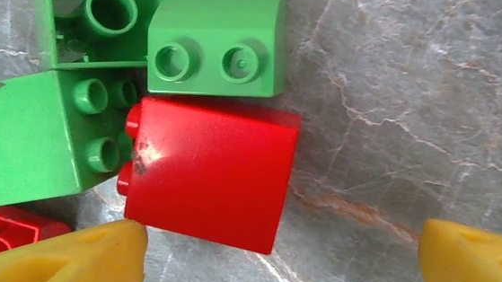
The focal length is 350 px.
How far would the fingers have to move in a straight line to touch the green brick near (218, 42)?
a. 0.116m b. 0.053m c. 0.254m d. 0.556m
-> b
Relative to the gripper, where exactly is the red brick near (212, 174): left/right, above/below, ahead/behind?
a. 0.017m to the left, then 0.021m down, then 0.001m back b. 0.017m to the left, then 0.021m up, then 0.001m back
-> b
